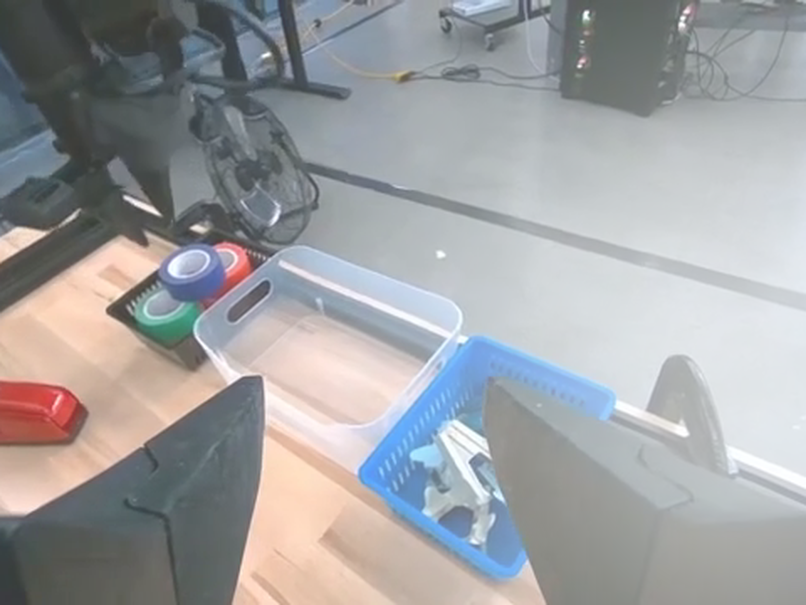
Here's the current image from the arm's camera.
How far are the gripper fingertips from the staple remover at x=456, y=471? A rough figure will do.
28 cm

